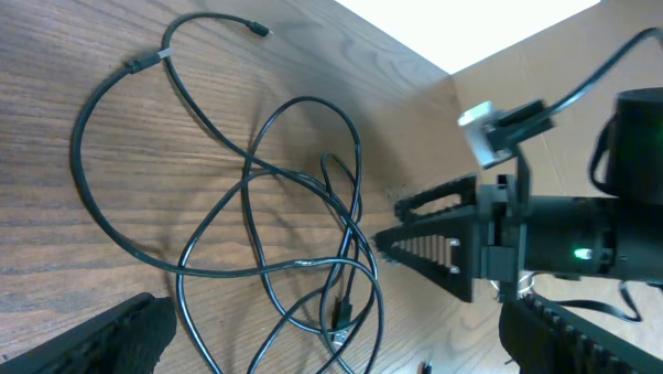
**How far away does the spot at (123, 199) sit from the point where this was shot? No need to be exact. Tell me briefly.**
0.23 m, roughly.

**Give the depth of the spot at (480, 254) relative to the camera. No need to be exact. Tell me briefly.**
The depth is 0.23 m.

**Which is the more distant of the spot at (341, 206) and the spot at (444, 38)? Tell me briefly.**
The spot at (444, 38) lies farther out.

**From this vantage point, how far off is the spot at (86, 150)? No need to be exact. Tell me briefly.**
The camera is 0.22 m from the spot at (86, 150).

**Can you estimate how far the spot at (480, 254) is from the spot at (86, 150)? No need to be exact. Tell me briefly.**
Roughly 0.26 m.

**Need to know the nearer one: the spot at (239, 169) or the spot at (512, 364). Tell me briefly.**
The spot at (239, 169) is the nearer one.

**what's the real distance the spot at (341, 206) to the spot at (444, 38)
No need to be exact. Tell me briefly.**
Estimated: 0.55 m.

